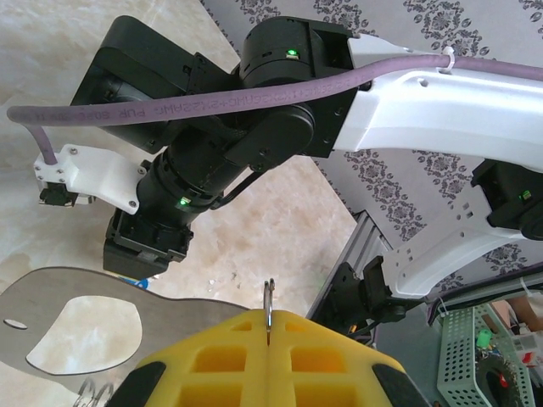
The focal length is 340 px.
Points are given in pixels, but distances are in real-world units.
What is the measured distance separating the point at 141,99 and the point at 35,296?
21.9 centimetres

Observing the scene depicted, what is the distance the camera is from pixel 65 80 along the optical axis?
1.355ft

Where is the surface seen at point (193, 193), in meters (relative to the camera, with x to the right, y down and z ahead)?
(-0.055, -0.010, 0.254)

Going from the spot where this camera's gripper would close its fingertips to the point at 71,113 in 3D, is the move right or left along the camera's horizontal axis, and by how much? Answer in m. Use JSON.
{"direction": "left", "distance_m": 0.092}

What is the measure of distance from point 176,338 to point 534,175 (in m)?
0.38

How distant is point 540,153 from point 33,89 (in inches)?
19.35

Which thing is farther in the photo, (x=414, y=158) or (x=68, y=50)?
(x=414, y=158)

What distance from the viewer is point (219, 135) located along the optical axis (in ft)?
0.66

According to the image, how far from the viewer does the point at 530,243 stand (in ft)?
2.25

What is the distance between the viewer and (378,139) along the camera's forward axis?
0.706 feet

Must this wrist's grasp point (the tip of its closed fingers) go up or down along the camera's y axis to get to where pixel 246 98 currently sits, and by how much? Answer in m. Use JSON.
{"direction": "up", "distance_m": 0.089}

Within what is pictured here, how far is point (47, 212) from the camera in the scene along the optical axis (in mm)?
333

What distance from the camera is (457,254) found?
1.196ft

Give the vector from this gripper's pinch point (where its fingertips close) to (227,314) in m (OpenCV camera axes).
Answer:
(-0.049, 0.104, 0.332)

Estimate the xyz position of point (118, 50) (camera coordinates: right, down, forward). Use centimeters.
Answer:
(-7.8, -8.3, 17.6)

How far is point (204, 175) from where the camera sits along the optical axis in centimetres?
23.8

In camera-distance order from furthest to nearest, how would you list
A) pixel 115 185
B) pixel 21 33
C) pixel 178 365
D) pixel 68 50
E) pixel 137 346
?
1. pixel 68 50
2. pixel 21 33
3. pixel 137 346
4. pixel 115 185
5. pixel 178 365

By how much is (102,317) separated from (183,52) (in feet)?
0.85

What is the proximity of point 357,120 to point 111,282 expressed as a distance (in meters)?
0.29

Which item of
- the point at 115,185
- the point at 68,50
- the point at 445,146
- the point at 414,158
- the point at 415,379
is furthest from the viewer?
the point at 414,158

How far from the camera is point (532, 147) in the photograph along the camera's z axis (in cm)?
22.5

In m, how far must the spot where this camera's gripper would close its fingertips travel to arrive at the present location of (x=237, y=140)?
0.13

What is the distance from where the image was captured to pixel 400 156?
73.6 centimetres

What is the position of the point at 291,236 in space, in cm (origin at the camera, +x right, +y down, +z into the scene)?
(4.5, 5.4, 58.5)

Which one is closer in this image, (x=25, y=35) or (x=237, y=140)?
(x=237, y=140)

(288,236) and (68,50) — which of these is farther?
(288,236)

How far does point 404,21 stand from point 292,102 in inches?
23.63
